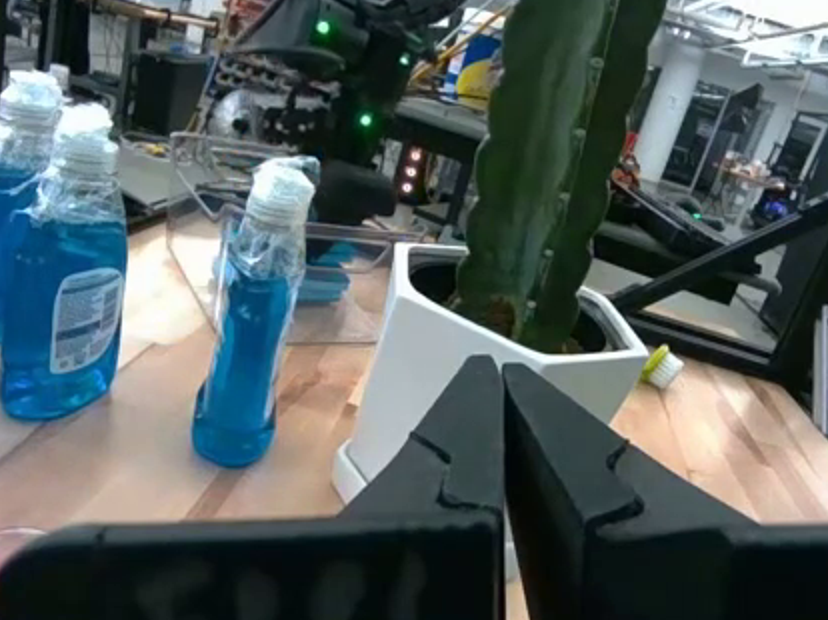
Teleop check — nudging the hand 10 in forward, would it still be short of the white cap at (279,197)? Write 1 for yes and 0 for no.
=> 0
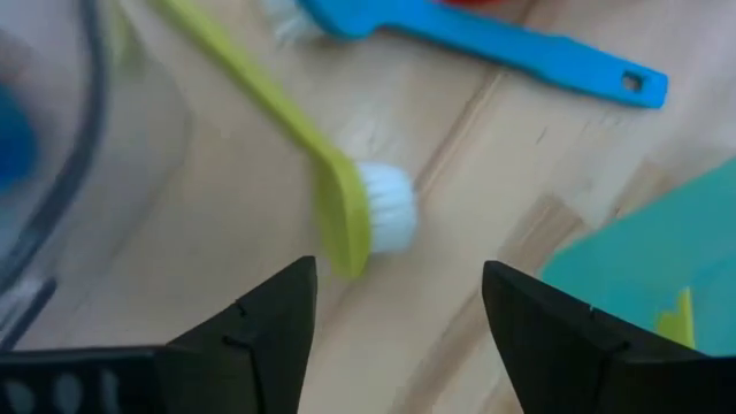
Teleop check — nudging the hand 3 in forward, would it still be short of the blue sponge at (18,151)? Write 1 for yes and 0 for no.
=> 0
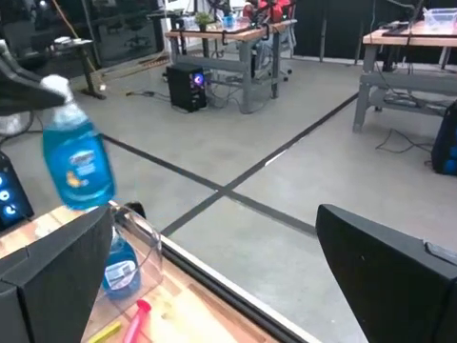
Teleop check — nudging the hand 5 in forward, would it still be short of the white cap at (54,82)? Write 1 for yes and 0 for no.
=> 1
